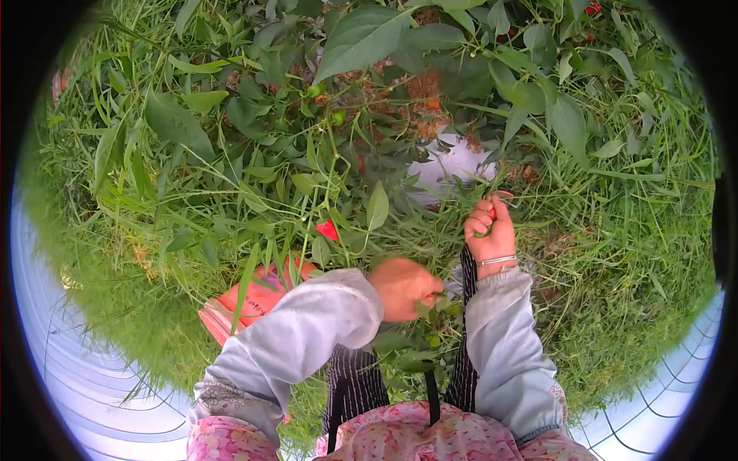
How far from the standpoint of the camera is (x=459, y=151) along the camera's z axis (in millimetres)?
495

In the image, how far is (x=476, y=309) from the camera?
0.289 metres

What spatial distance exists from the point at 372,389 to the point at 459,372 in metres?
0.188

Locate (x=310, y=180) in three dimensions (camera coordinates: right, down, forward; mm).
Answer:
(-72, -59, 266)

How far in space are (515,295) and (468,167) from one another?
34.3cm

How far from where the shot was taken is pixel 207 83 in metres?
0.252

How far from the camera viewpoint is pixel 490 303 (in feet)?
0.891

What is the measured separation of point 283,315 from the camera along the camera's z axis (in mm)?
234

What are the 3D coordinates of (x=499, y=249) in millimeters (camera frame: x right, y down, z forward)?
(187, 27, 308)

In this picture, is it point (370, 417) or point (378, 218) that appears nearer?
point (378, 218)

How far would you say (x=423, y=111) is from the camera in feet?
1.517

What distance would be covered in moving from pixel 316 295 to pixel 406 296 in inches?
4.11

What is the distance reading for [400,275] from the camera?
0.888 ft

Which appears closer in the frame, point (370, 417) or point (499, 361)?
point (499, 361)

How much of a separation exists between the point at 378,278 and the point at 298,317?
103 millimetres

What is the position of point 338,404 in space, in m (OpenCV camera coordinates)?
(-0.069, 0.366, 0.395)

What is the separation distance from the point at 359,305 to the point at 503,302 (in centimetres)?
18.5

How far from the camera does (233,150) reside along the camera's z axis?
0.884 feet

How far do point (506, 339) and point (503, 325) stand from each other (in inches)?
0.79

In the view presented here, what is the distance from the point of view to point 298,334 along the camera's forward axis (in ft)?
0.737
